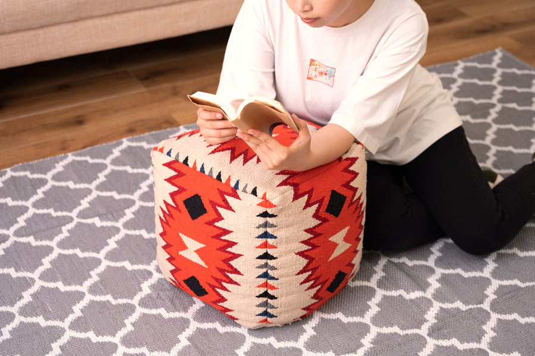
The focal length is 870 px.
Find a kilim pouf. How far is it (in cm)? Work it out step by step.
Location: (257, 227)
Edges: (155, 201), (360, 254)
Size in the image = sqrt((360 - 155)^2 + (254 - 201)^2) = 212 px
Real size: about 47.0 cm
Distance from the camera = focal length * real size / size in the image = 870 * 47.0 / 212 = 192.9 cm
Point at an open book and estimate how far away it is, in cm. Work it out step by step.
Location: (247, 112)
Edges: (188, 96), (295, 123)
Size in the image = sqrt((295 - 188)^2 + (123 - 96)^2) = 110 px
Real size: about 22.0 cm
Distance from the camera = focal length * real size / size in the image = 870 * 22.0 / 110 = 174.0 cm
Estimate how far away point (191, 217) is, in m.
1.917
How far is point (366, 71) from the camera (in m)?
1.957
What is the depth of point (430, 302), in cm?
210.1
